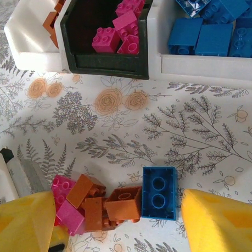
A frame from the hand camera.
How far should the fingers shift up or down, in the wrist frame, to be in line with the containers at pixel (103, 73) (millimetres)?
up: 8 mm

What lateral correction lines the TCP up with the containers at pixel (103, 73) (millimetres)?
left: 16 mm

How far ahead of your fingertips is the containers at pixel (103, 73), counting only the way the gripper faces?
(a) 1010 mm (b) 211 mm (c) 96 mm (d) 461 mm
(b) 211 mm

